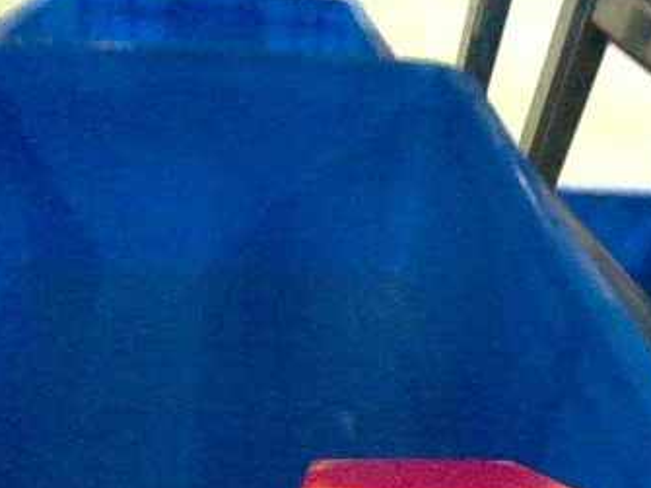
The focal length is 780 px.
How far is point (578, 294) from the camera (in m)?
0.31
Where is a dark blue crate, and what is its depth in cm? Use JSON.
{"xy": [109, 10], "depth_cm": 88.9}
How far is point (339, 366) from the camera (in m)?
0.53
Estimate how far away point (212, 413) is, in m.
0.48
